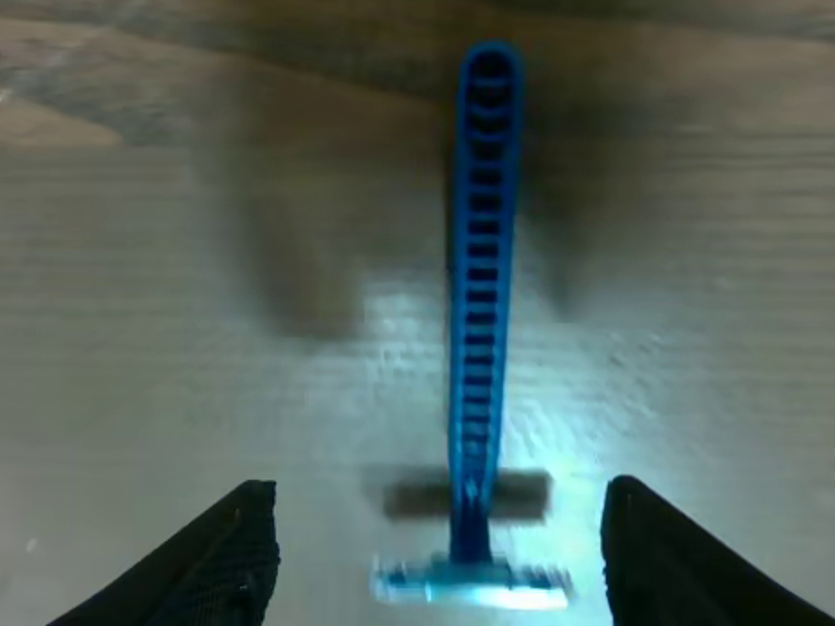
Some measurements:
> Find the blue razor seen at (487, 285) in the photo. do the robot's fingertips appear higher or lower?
Lower.
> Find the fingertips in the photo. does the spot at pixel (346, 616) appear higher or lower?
Lower.
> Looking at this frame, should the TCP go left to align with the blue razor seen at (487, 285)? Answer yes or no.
No.
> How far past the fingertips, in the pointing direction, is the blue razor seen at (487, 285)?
0.028 meters.
